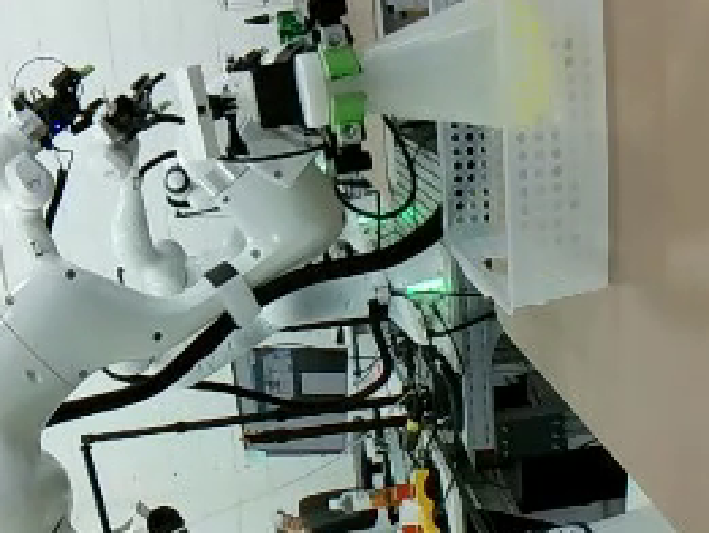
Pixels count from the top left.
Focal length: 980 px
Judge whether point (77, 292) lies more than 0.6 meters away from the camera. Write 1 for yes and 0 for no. 1
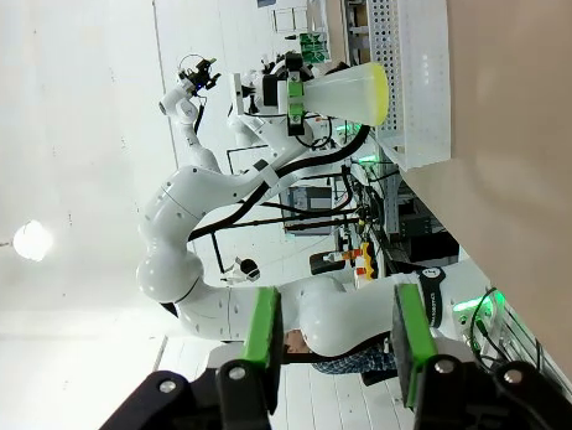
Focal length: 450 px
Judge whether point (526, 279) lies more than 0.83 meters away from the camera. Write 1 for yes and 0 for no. 0
